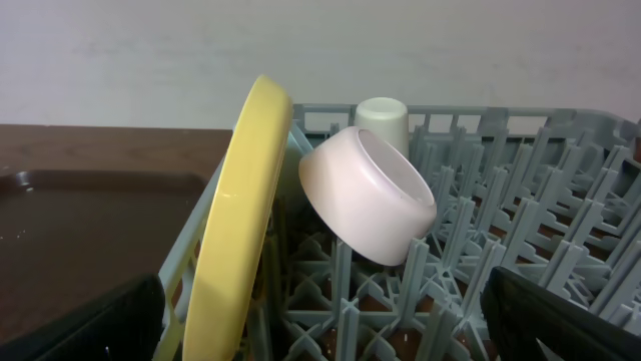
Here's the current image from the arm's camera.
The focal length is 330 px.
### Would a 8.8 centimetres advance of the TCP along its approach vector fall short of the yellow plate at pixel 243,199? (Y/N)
N

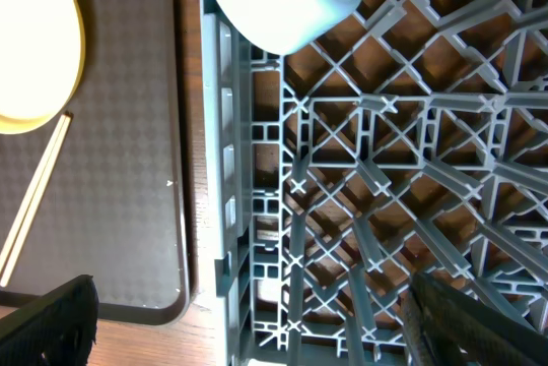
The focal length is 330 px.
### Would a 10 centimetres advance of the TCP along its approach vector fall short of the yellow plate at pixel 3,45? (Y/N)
Y

